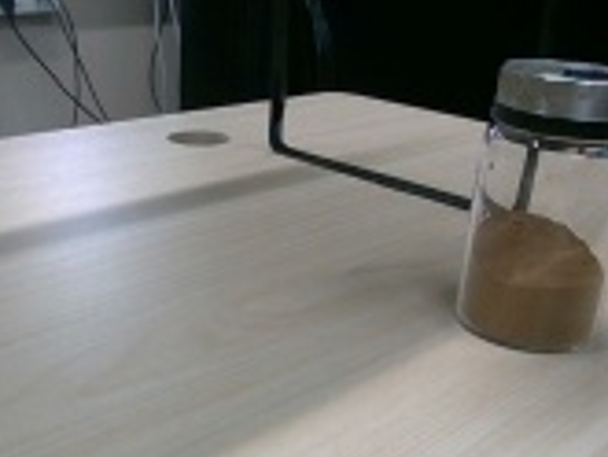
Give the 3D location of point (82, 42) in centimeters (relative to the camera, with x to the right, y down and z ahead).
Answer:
(-51.1, -42.5, 185.8)

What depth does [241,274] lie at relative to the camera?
15.07 inches

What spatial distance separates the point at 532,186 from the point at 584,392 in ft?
0.259

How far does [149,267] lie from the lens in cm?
38.6

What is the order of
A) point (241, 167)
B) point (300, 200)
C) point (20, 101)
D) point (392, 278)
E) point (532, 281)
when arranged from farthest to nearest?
point (20, 101) > point (241, 167) > point (300, 200) > point (392, 278) > point (532, 281)

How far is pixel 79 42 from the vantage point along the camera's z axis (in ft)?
6.081

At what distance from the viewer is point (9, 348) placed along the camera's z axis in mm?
301

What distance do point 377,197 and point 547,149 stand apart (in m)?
0.220

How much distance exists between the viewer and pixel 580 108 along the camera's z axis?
0.957 feet

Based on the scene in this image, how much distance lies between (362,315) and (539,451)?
11.0cm

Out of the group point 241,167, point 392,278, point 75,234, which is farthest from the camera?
point 241,167

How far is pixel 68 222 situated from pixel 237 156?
7.06 inches

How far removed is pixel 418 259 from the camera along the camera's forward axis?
41.3 centimetres

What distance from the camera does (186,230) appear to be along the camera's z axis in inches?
17.22

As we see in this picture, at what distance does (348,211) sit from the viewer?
480 mm

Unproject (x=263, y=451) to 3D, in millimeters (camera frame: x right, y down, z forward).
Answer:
(-13, 71, 248)

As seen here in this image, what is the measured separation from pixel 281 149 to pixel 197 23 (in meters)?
1.117

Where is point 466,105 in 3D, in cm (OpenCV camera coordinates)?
(27.1, -20.5, 138.5)

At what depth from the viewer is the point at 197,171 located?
21.58 inches

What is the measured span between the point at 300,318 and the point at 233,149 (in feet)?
0.958

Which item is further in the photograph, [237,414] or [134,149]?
[134,149]

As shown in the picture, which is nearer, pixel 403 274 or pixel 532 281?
pixel 532 281
